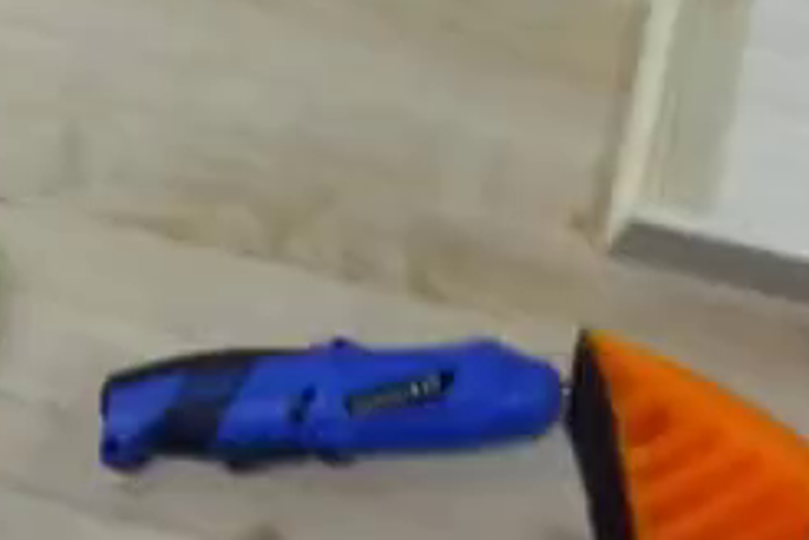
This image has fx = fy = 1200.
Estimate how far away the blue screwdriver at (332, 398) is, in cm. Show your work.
Physical span: about 5.2 cm
Edge pixels: (330, 344), (335, 462)
Span in pixels = sqrt((335 - 330)^2 + (462 - 344)^2) = 118 px
Depth = focal length * physical span / span in pixels = 1200 * 5.2 / 118 = 52.9 cm
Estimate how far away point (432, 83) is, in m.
0.60
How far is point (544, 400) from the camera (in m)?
0.52
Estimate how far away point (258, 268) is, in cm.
57.9
